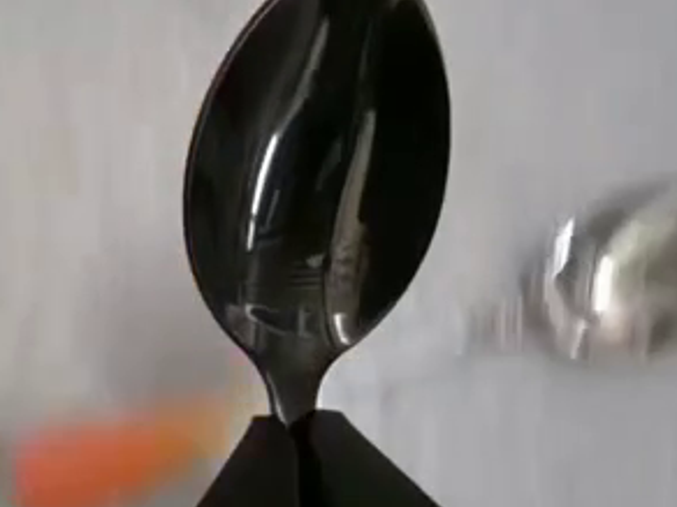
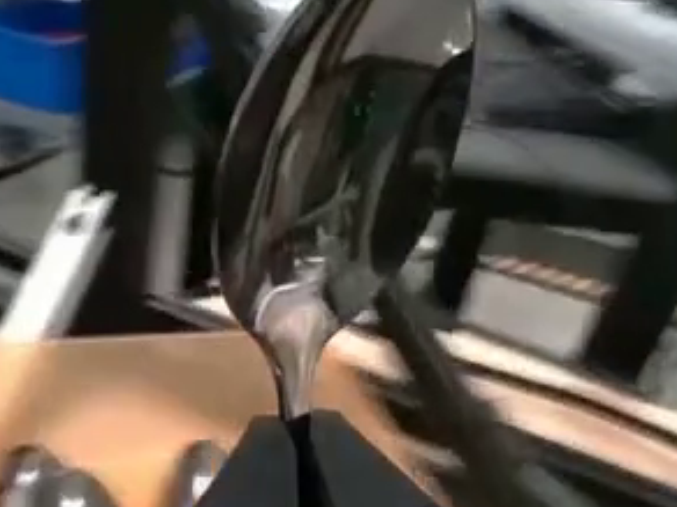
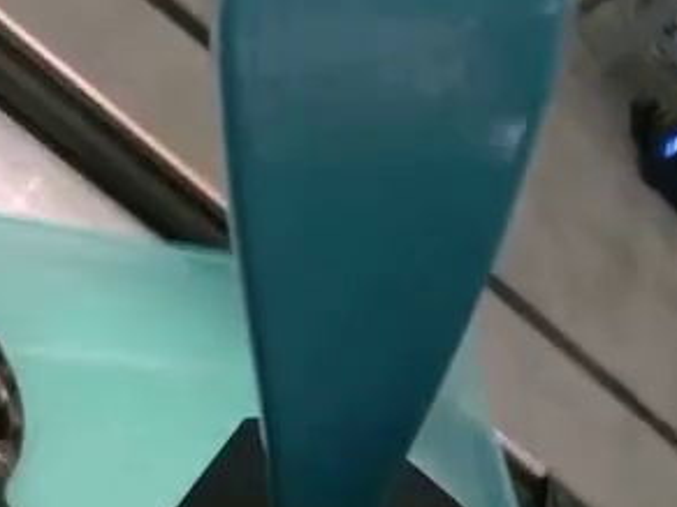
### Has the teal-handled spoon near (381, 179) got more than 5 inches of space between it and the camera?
no

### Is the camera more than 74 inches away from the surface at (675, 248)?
yes

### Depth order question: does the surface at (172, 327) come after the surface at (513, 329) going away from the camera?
no

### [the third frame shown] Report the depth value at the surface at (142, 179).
Roughly 11.1 inches from the viewpoint.

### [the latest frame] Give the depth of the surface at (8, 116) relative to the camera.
Looks like 10.5 inches.

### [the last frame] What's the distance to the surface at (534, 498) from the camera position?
Somewhere near 13.9 inches.

